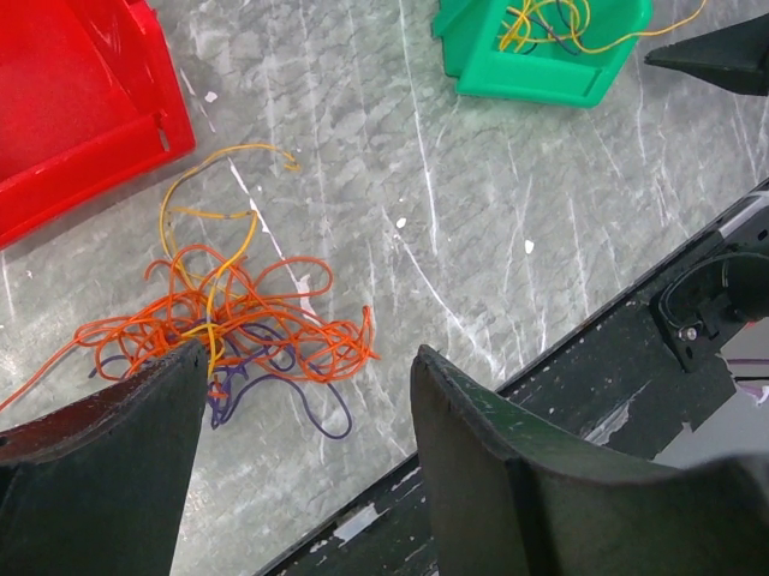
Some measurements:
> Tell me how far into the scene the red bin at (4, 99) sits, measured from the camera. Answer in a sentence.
It's roughly 267 mm from the lens.
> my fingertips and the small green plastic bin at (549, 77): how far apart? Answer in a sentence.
It measures 301 mm.
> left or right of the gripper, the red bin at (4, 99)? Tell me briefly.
Left, that's it.
